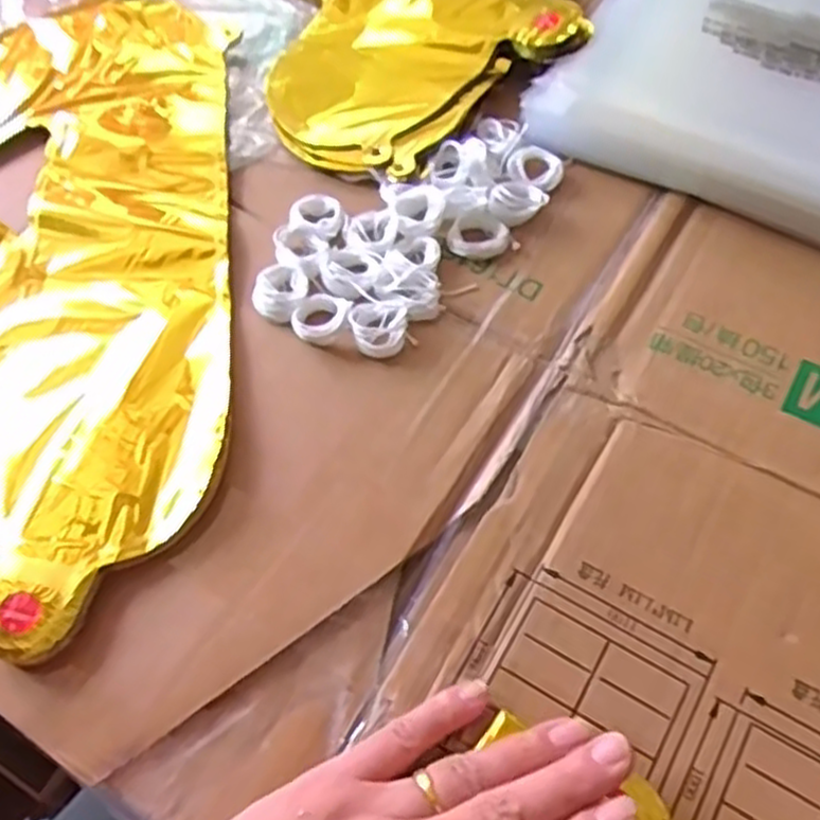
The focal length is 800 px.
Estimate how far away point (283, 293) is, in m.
0.384
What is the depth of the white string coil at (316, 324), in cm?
38.6
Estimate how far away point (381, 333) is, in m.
0.373
